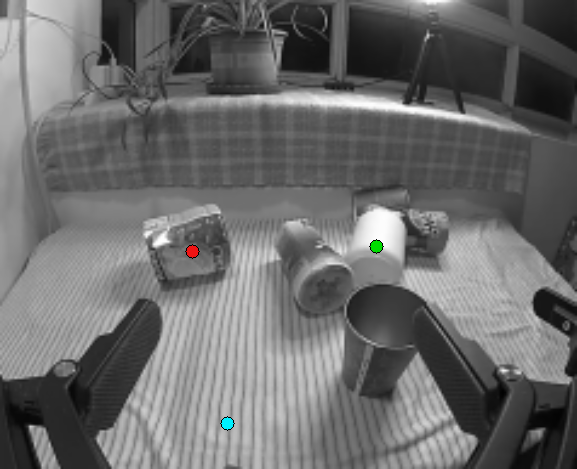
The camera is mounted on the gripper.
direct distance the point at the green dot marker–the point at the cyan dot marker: 242 mm
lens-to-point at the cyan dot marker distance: 227 mm
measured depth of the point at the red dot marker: 349 mm
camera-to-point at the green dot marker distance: 346 mm
